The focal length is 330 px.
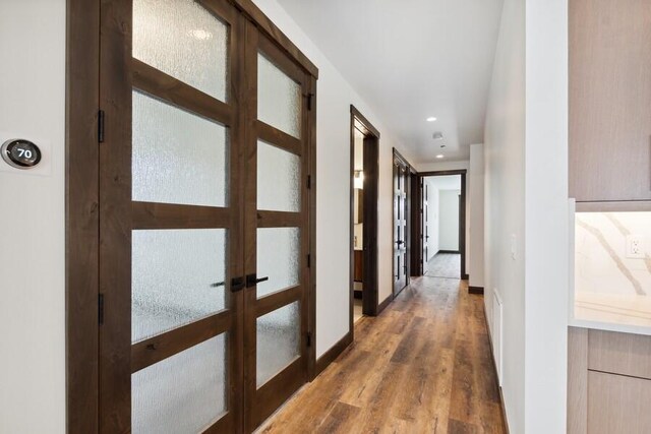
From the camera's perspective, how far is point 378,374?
2682 millimetres

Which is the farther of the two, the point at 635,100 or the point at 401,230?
the point at 401,230

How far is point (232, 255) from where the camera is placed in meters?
1.74

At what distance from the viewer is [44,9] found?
38.5 inches

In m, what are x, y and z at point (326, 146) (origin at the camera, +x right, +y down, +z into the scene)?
(0.00, -0.59, 2.79)

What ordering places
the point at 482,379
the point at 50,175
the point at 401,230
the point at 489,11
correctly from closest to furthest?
the point at 50,175 < the point at 489,11 < the point at 482,379 < the point at 401,230

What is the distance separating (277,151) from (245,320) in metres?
1.07

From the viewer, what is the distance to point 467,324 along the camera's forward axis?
154 inches

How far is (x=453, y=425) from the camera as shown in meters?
2.02

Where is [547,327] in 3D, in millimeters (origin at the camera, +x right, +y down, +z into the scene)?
(898, 448, 1339)

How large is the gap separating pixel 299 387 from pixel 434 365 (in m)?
1.20

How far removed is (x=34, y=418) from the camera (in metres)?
0.96

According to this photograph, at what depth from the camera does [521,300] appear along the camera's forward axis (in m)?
1.52

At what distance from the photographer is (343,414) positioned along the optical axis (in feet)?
7.00

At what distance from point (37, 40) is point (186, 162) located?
2.09 ft

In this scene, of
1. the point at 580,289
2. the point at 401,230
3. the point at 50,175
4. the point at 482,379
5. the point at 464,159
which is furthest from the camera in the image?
the point at 464,159

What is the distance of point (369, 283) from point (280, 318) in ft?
7.21

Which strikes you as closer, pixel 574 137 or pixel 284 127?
pixel 574 137

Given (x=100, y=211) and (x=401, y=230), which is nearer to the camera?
(x=100, y=211)

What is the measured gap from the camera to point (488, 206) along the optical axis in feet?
12.4

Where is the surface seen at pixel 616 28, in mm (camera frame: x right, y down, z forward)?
(1187, -767, 1351)

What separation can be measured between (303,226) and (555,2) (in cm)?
182

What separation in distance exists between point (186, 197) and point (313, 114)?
136cm
